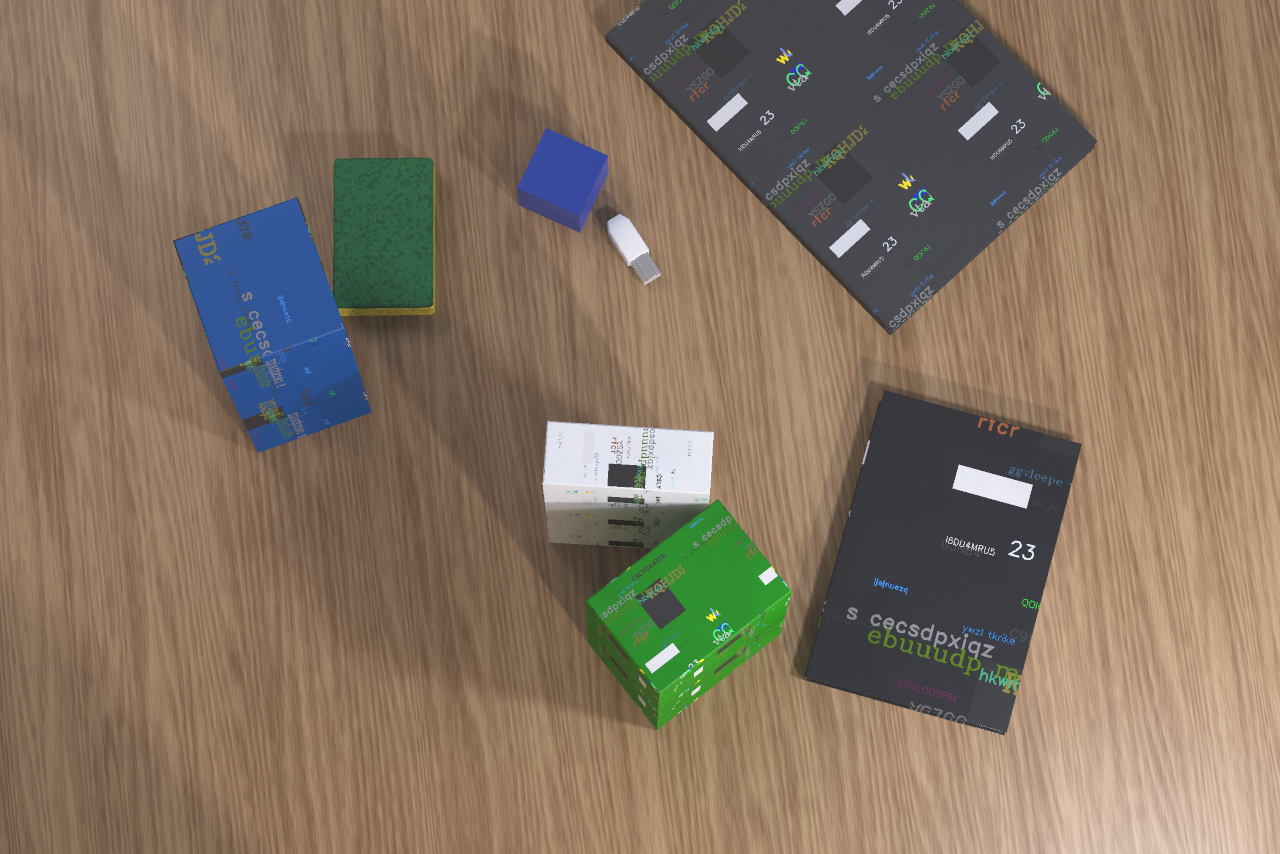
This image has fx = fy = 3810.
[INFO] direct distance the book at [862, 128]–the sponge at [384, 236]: 0.29m
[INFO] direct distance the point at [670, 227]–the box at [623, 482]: 0.26m
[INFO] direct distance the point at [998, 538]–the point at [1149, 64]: 0.31m
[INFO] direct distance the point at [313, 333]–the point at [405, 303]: 0.21m
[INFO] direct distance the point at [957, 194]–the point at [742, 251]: 0.13m
